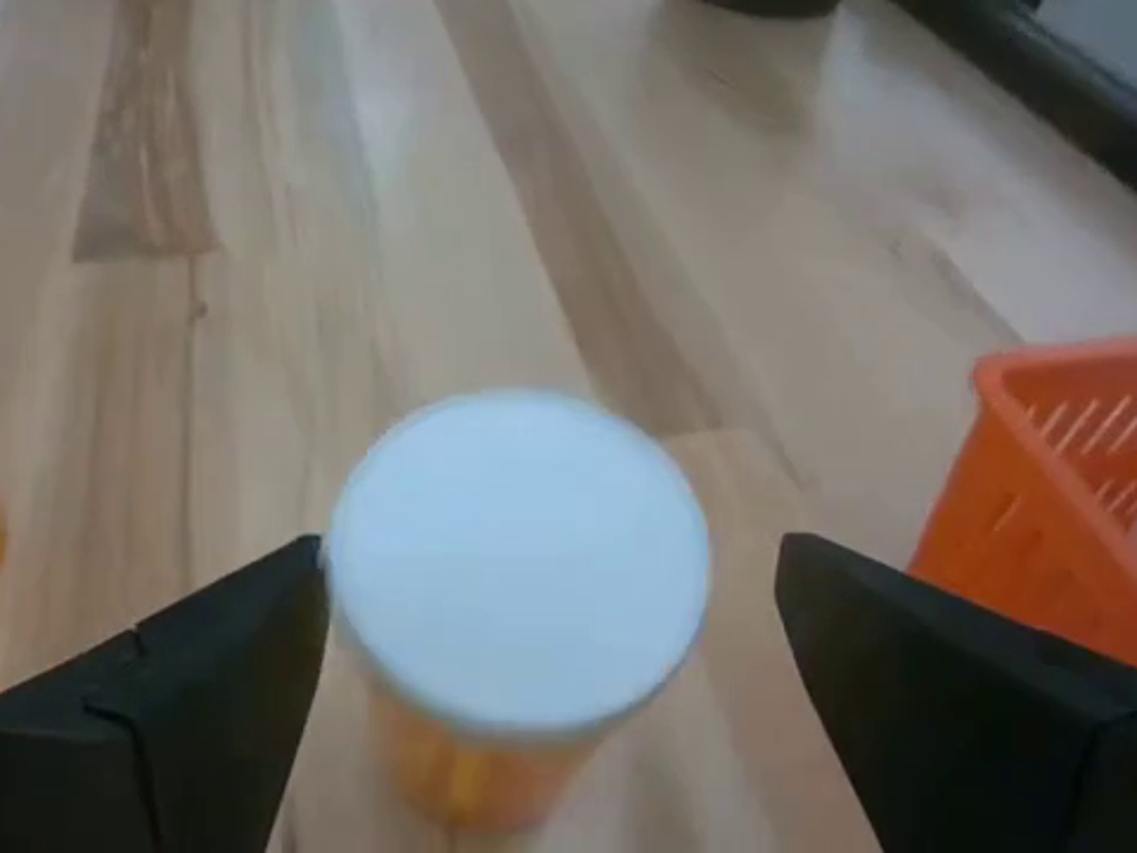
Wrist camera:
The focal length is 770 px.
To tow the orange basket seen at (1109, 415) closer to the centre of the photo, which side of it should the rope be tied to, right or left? left
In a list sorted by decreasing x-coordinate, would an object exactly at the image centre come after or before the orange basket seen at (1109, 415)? after
